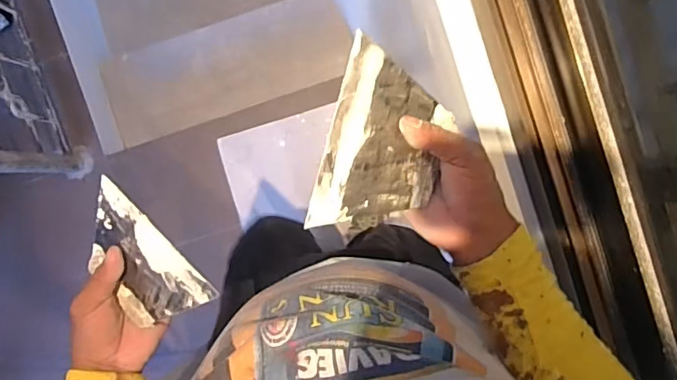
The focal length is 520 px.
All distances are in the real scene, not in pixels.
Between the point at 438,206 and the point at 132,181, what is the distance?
1.301m

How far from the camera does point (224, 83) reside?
1.717 m

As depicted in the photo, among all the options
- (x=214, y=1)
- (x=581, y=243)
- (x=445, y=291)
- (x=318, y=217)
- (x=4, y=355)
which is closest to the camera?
(x=318, y=217)

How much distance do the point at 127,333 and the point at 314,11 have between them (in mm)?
1403

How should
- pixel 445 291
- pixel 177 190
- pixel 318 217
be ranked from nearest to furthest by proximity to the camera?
1. pixel 318 217
2. pixel 445 291
3. pixel 177 190

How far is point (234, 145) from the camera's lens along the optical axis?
1520 millimetres

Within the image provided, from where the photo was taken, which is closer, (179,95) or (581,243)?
(581,243)

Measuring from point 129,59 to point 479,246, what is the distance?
62.19 inches

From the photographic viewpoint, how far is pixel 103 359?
1.562 ft

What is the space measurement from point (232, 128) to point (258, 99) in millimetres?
226

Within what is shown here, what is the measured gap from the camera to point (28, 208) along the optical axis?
160.8cm

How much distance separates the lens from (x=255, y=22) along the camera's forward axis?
1.683 meters

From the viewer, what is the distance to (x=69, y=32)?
158.2 cm

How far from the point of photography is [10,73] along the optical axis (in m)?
1.520

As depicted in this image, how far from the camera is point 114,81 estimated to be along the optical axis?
1668 mm

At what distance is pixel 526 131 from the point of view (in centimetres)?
49.7

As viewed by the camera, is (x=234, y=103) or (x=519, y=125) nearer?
(x=519, y=125)

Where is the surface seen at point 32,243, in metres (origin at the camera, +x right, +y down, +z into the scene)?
(-0.981, 0.173, 1.657)

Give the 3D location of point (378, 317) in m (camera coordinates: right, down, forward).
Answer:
(0.028, 0.090, 0.366)

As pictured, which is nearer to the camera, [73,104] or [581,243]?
[581,243]

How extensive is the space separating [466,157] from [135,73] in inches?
60.36

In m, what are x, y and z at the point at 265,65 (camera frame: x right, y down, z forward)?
(-0.242, -0.411, 1.710)

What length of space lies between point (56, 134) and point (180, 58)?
1.462 ft
